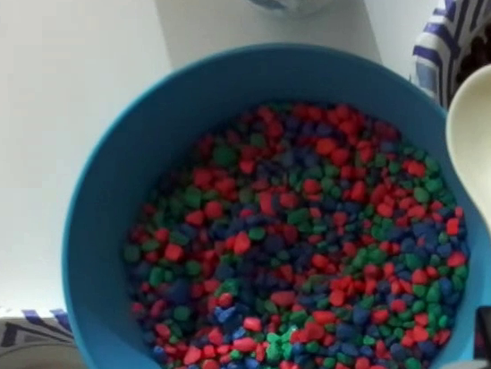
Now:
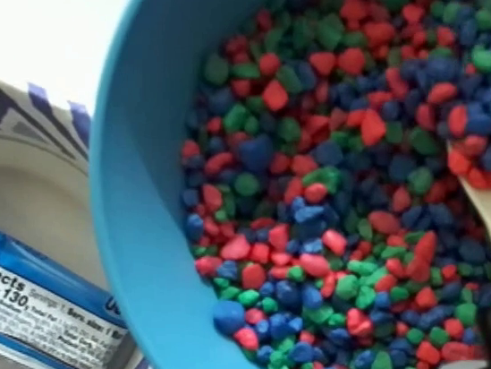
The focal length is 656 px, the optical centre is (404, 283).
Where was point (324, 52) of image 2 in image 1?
[194, 211]
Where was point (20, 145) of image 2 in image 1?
[31, 348]
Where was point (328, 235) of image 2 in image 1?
[246, 321]
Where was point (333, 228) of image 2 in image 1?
[248, 316]
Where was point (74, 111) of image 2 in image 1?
[56, 315]
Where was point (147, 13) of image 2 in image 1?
[74, 246]
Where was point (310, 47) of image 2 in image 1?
[184, 212]
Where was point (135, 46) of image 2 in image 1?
[75, 267]
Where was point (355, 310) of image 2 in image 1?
[284, 361]
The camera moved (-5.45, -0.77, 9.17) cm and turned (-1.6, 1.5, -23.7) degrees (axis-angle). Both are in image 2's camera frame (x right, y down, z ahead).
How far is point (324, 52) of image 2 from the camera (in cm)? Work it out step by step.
Match in image 1: (194, 211)
Lens distortion: small
Without the rotation = (194, 211) rotated by (1.6, -1.5, 23.7) degrees = (225, 109)
Parallax in x = 225 - 324 = -99 px
Pixels from centre = 225 - 404 = -179 px
Depth = (focal length · move right - pixels from centre · move ahead) / parallax = (656 · (-5.45) - (-179) · 9.17) / (-99) = (-3575.2 - (-1641.43)) / (-99) = -1933.77 / (-99) = 19.5 cm
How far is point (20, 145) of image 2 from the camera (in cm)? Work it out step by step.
Match in image 1: (31, 348)
Lens distortion: small
Without the rotation = (31, 348) rotated by (1.6, -1.5, 23.7) degrees = (17, 170)
Parallax in y = 170 - 145 = 25 px
Pixels from centre = 170 - 283 = -113 px
Depth = (focal length · move down - pixels from centre · move ahead) / parallax = (656 · (-0.77) - (-113) · 9.17) / 25 = (-505.12 - (-1036.21)) / 25 = 531.09 / 25 = 21.2 cm
